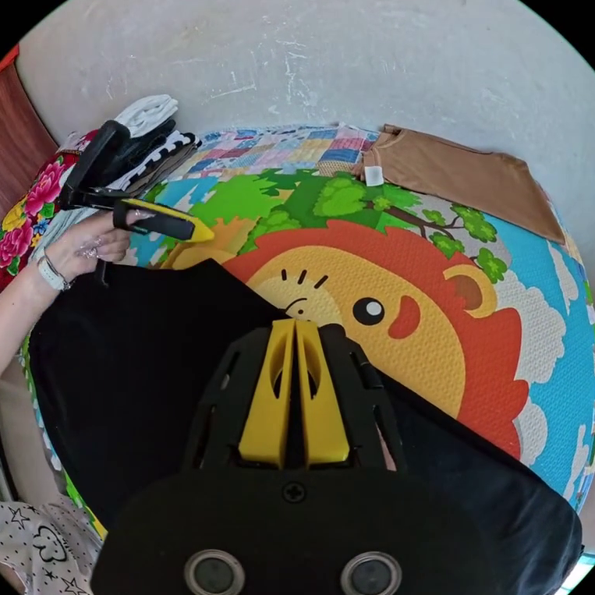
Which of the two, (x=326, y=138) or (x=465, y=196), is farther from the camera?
(x=326, y=138)

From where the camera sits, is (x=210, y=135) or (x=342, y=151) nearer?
(x=342, y=151)

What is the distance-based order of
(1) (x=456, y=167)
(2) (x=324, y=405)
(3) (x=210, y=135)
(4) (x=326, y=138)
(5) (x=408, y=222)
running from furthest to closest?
(3) (x=210, y=135)
(4) (x=326, y=138)
(1) (x=456, y=167)
(5) (x=408, y=222)
(2) (x=324, y=405)

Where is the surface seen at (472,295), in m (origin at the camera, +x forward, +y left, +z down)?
(0.222, -0.217, -0.009)

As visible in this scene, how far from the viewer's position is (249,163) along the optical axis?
20.75 inches

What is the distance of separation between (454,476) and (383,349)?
0.147 m

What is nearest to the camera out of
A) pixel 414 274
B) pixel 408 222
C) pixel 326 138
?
pixel 414 274

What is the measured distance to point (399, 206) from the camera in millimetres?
330

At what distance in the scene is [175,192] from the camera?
1.719ft

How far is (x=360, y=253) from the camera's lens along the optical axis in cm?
28.5

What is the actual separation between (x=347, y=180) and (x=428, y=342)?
0.335m

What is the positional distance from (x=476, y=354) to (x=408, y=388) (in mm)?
93

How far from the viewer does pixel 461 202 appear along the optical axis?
1.049 ft

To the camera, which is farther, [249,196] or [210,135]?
[210,135]

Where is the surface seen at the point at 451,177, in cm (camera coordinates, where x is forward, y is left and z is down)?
(36.4, -32.4, -26.4)

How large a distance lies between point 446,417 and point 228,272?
0.305 m

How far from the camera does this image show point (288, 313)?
0.828 ft

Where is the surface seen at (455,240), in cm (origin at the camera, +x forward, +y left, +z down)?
(27.4, -23.2, -9.0)

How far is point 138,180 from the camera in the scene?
21.44 inches

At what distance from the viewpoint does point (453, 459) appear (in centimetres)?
13.5

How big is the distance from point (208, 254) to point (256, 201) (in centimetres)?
14.3

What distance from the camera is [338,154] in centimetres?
46.7

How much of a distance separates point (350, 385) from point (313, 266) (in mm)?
223
